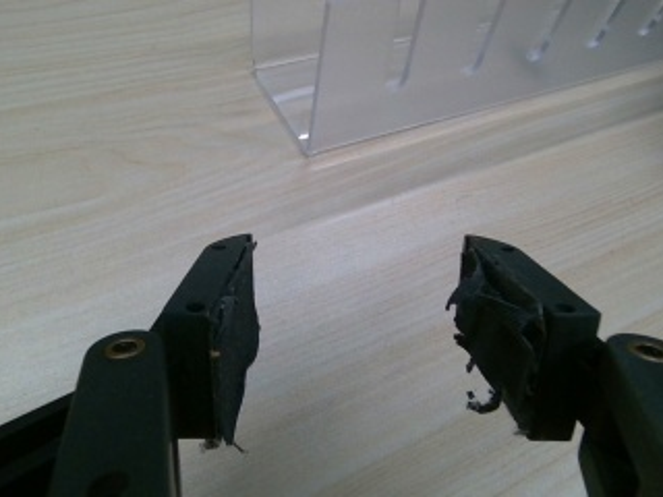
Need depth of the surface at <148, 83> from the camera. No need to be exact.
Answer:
Close to 21 centimetres.
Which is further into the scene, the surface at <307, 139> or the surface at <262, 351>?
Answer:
The surface at <307, 139> lies farther out.
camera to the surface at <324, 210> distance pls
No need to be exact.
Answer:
Roughly 18 centimetres.
